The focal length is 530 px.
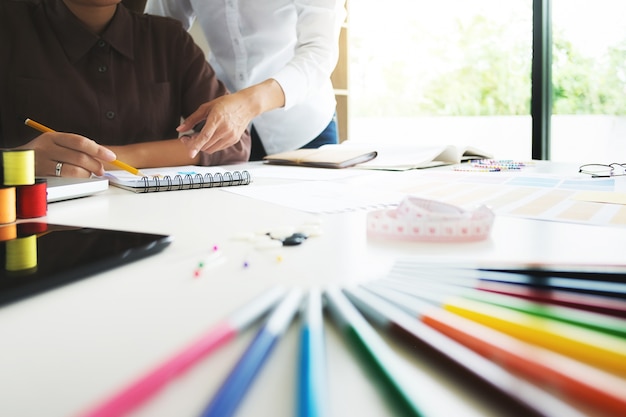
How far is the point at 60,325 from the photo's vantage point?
0.27 meters

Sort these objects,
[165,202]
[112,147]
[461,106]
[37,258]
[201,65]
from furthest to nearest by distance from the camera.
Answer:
1. [461,106]
2. [201,65]
3. [112,147]
4. [165,202]
5. [37,258]

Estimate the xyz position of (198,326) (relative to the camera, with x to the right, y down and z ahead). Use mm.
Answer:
(-58, 59, 269)

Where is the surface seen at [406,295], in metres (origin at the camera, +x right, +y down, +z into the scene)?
(0.05, 0.04, 0.27)

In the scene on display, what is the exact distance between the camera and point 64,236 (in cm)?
43

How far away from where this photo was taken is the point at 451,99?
3.16 meters

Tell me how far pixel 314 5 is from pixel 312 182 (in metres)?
0.70

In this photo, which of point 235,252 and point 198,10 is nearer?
point 235,252

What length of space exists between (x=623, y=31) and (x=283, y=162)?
1632mm

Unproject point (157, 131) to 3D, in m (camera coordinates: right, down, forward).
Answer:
(-0.39, -0.19, 1.33)

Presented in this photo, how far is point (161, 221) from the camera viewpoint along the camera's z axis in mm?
554

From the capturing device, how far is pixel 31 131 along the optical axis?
1.23m

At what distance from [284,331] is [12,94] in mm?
1217

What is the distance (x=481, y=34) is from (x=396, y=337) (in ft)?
9.76

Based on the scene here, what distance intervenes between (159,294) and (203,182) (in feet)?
1.65

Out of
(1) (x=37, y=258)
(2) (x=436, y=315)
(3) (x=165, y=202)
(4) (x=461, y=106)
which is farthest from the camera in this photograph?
(4) (x=461, y=106)

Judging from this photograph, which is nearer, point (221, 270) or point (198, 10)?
point (221, 270)

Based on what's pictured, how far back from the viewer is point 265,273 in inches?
14.1

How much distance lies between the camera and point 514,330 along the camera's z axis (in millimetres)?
211

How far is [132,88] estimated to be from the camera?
4.19ft

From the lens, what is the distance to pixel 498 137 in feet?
9.46

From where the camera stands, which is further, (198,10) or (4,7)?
(198,10)

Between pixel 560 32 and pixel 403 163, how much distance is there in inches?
60.8
